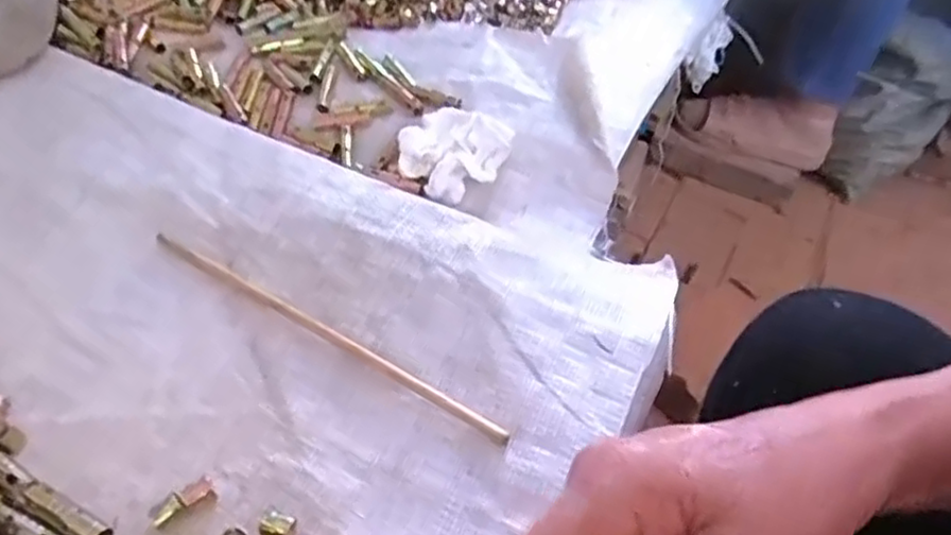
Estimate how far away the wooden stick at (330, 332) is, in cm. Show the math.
Edges: (157, 233), (509, 441)
Actual size ≈ 19.9 cm
Size in pixels = sqrt((509 - 157)^2 + (441 - 233)^2) = 409 px
Focal length ≈ 740 px
Depth = focal length * actual size / size in pixels = 740 * 19.9 / 409 = 36.0 cm
